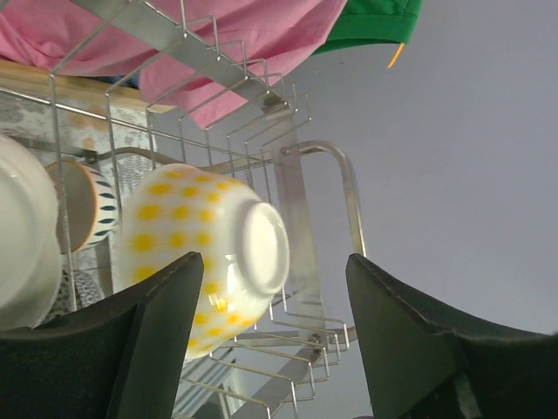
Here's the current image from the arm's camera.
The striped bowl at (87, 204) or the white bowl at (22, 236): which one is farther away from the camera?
the striped bowl

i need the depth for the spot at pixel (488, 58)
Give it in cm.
46.8 centimeters

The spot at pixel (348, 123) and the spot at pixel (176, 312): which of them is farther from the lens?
the spot at pixel (348, 123)

